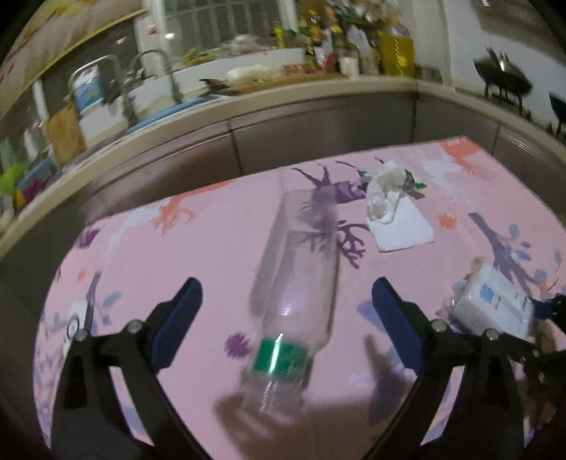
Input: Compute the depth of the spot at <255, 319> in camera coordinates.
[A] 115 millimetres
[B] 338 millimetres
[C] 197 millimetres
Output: [C] 197 millimetres
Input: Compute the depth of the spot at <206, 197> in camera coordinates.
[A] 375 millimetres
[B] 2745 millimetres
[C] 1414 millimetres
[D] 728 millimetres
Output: [A] 375 millimetres
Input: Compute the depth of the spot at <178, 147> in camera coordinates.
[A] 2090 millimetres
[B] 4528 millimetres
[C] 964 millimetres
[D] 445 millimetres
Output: [D] 445 millimetres
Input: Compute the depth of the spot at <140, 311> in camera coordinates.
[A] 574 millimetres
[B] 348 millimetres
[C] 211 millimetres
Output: [C] 211 millimetres
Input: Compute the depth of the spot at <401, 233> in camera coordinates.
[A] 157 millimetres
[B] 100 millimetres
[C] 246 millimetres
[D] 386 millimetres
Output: [C] 246 millimetres
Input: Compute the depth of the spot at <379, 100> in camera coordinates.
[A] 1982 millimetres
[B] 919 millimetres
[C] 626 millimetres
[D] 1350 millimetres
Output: [C] 626 millimetres
